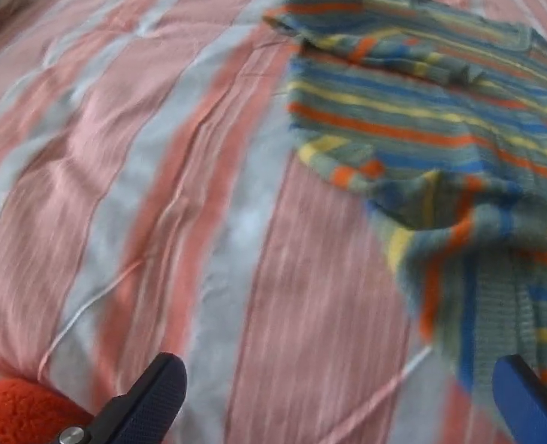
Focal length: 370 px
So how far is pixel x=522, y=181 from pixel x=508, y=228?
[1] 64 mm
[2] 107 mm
1
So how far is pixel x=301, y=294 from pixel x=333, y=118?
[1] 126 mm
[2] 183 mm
1
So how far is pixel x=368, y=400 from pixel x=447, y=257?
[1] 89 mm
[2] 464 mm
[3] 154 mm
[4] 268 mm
1
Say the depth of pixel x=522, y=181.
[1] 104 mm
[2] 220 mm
2
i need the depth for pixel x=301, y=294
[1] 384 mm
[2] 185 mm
2
